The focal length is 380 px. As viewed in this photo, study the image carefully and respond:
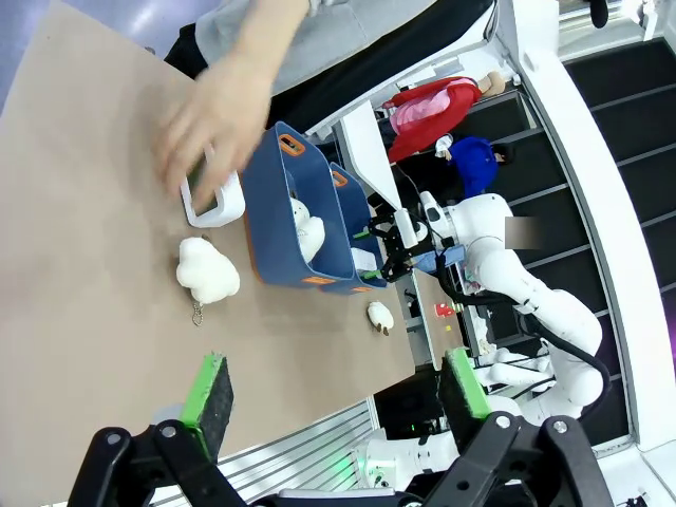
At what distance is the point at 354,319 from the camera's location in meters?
0.896

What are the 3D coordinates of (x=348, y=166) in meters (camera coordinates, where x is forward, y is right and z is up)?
(1.382, 0.038, 0.342)

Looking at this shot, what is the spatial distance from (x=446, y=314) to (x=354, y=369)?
183.8cm

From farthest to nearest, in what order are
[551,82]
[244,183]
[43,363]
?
1. [551,82]
2. [244,183]
3. [43,363]

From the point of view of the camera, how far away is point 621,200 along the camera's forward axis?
3679mm

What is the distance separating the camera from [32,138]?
29.5 centimetres

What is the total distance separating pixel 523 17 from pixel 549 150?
183.0cm

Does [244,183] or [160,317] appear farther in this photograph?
[244,183]

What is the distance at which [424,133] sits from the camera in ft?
8.181

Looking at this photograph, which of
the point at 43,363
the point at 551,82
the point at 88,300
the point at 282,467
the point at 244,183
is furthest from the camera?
the point at 551,82

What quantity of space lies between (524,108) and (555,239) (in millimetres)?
1914

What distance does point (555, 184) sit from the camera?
14.453 feet

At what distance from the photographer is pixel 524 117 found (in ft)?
15.352

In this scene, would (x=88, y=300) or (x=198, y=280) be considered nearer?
(x=88, y=300)

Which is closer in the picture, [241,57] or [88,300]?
[88,300]

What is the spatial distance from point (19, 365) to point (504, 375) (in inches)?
84.98

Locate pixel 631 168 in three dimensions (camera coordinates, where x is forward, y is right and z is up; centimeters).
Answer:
(361.6, 359.0, 111.0)

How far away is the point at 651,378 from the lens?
3.160 m

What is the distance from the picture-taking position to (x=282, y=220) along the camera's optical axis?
57.7 centimetres

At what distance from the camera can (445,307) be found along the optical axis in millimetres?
2557

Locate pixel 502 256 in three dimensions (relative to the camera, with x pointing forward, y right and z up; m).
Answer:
(0.681, 0.312, 0.006)

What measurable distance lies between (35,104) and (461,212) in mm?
747

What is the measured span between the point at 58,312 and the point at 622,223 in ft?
16.361
